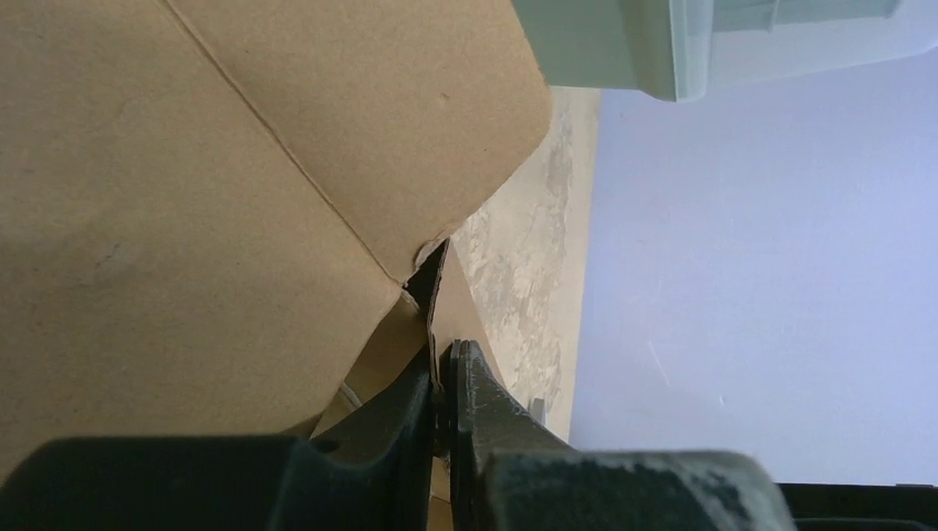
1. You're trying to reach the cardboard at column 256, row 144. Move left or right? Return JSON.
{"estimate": "left"}
